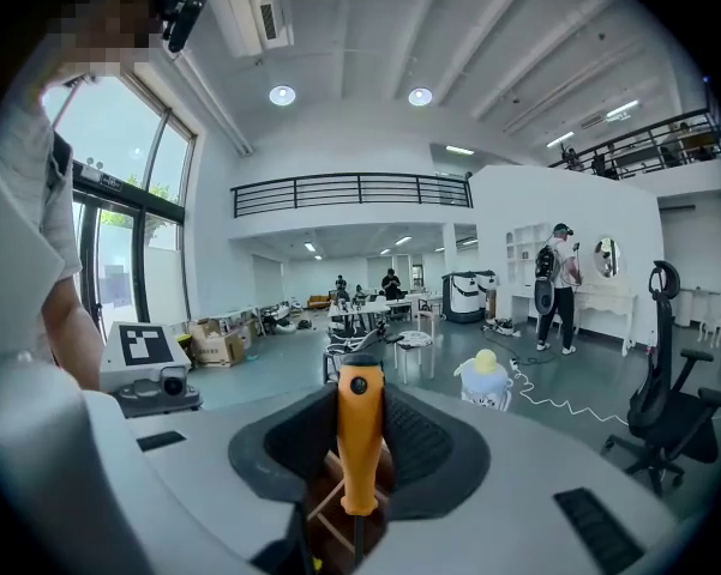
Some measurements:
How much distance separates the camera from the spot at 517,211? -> 277.4 cm
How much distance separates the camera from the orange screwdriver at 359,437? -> 8.9 cm
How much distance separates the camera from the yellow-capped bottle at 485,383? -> 24.2 cm
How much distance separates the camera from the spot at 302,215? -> 371.3 cm
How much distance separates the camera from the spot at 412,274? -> 550.9 cm
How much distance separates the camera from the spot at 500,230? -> 324.1 cm
